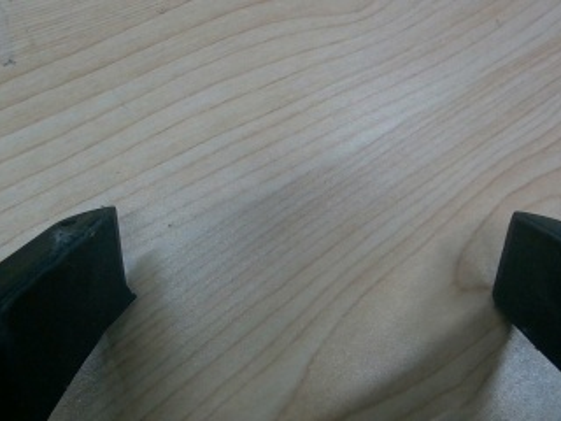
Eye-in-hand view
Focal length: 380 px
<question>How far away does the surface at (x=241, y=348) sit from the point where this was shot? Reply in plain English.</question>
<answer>Looking through the camera, the surface at (x=241, y=348) is about 0.090 meters away.</answer>
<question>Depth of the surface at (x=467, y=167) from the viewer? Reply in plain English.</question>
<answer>The camera sees the surface at (x=467, y=167) at a depth of 0.112 meters.</answer>
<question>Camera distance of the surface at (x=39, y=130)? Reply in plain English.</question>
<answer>The camera is separated from the surface at (x=39, y=130) by 0.114 meters.</answer>
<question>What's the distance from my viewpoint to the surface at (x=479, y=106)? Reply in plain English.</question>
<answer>The surface at (x=479, y=106) lies at roughly 0.122 meters from the camera.</answer>
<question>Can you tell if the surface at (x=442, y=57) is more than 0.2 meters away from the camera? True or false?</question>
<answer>False.</answer>
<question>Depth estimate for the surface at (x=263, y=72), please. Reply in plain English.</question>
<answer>From the viewpoint of this photo, the surface at (x=263, y=72) is 0.126 meters away.</answer>
